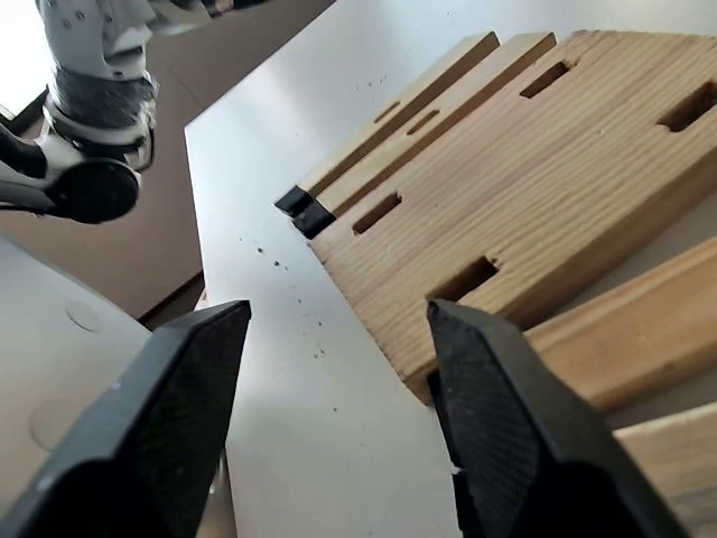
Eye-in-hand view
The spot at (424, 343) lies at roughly 0.152 m from the camera.
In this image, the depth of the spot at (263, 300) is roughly 0.278 m.
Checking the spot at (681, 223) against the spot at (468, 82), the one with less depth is the spot at (681, 223).
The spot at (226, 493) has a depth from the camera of 0.195 m.
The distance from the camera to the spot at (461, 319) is 0.078 m.
